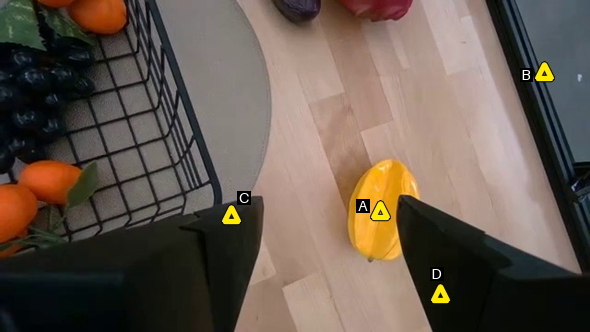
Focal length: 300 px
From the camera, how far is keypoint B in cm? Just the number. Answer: 38.8
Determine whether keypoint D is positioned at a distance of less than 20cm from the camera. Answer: yes
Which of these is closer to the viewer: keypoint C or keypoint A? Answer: keypoint C
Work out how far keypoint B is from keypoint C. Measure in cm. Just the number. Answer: 47.9
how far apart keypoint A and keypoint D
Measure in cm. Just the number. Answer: 21.6
